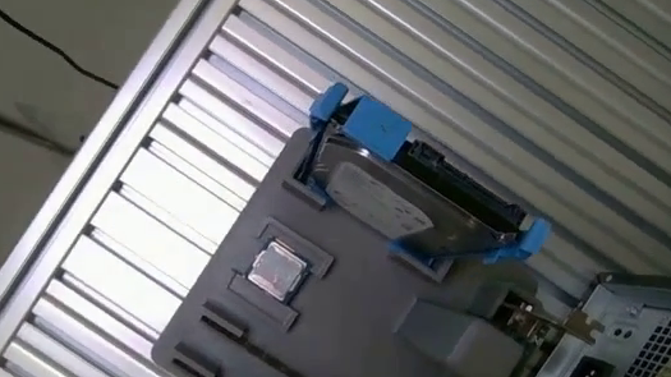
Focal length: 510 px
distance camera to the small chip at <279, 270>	35.6 cm.
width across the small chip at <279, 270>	3.5 cm.
